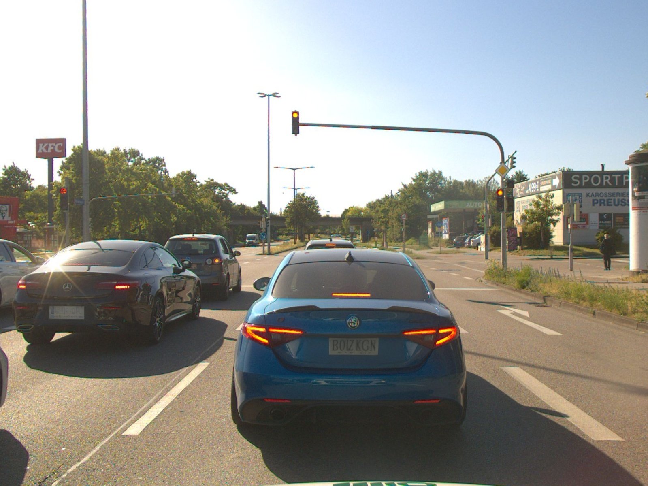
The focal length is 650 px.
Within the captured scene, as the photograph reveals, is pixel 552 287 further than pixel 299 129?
No

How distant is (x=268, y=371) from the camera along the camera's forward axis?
4.56 metres

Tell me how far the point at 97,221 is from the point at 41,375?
6698 centimetres

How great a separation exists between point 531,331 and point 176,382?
6.59 metres

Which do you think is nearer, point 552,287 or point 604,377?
point 604,377

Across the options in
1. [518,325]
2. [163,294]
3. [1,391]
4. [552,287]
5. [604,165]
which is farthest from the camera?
[604,165]

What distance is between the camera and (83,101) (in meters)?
25.8

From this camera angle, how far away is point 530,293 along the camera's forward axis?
1838 cm

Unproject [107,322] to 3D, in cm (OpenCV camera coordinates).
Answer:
(-280, 98, 859)

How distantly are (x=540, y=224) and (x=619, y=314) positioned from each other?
1714 inches

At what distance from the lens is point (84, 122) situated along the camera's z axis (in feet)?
84.9

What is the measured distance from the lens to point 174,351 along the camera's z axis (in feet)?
29.7

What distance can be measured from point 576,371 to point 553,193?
47629 millimetres

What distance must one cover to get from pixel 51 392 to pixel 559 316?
10.2m

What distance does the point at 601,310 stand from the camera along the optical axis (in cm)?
1351

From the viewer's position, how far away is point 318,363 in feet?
15.0

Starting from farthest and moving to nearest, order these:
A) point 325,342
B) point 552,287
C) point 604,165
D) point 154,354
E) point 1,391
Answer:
point 604,165, point 552,287, point 154,354, point 1,391, point 325,342

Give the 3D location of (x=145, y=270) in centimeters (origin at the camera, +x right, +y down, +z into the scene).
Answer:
(-260, 38, 961)

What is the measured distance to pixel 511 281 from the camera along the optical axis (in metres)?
21.1

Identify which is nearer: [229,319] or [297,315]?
[297,315]

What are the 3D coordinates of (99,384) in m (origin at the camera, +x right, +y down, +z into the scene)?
(-2.29, 1.38, 6.78)

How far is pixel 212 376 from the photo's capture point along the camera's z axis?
24.0 feet

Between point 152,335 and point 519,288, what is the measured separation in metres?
13.2
